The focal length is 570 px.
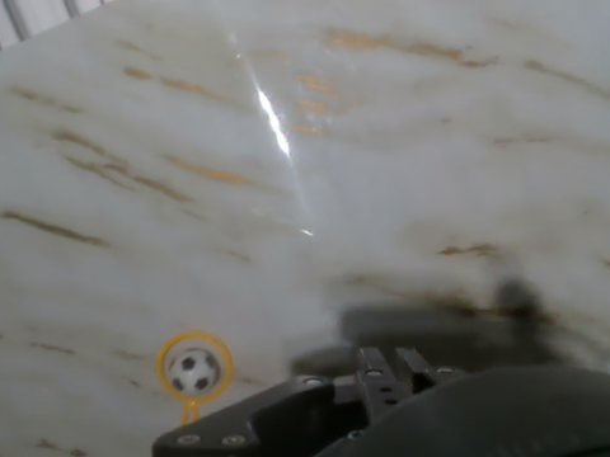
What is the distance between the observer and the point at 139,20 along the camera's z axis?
444 mm

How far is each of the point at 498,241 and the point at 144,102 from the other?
0.297 meters

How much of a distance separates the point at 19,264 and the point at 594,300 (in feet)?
1.486

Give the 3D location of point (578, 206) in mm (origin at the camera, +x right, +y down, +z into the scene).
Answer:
(211, -17, 450)

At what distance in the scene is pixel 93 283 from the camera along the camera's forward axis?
1.496 feet

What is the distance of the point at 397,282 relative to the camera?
17.84 inches

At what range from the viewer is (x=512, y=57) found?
444mm

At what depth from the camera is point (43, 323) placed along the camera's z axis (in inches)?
18.05

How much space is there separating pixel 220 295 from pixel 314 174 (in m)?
0.121

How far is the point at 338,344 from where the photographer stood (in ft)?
1.497

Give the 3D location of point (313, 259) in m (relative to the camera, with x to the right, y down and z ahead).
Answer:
(0.007, 0.025, 0.453)

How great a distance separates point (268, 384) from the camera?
458 millimetres

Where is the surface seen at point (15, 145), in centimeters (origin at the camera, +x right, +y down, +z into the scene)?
(-22.8, -6.6, 45.1)

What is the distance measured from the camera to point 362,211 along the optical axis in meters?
0.450

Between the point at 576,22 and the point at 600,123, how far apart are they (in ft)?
0.259

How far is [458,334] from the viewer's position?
0.455 m

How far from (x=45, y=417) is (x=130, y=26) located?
12.58 inches

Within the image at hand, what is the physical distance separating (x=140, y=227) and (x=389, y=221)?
197 mm
